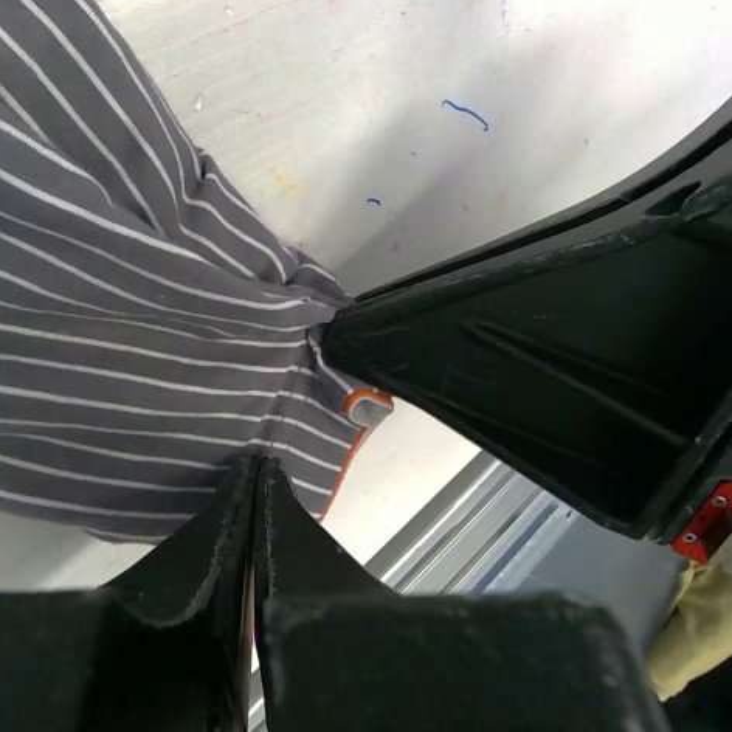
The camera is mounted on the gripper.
How far must I translate sideways so my jaws align with the striped cloth at (48, 321), in centimetres?

left: 3.9 cm

